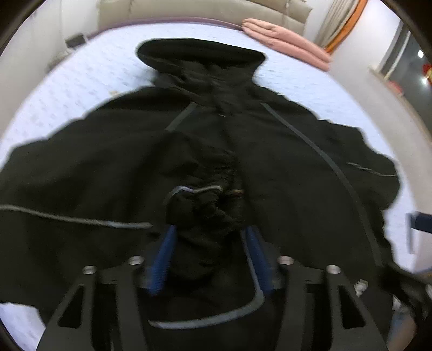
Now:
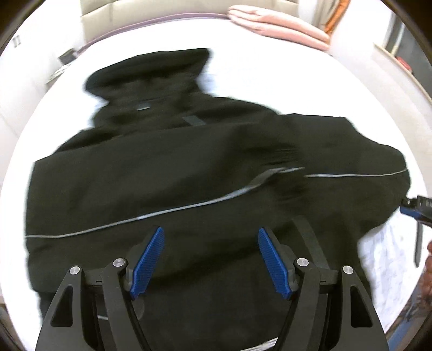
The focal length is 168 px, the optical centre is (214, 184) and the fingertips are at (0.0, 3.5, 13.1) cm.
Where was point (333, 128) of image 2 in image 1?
[353, 136]
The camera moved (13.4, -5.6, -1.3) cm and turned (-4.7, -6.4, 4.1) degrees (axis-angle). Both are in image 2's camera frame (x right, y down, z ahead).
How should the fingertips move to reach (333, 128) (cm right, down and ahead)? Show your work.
In image 1: (353, 136)
Lens distortion: too large to triangulate
Depth by eye ≈ 22.6 cm
Right of the camera ≈ 21.0 cm
Down from the camera ≈ -9.7 cm
From the fingertips = (right, down, depth) - fingertips = (21.0, -9.7, 22.6) - (0.0, 3.5, 13.1) = (21.0, -13.2, 9.5) cm
Would the fingertips close on that exact spot? no
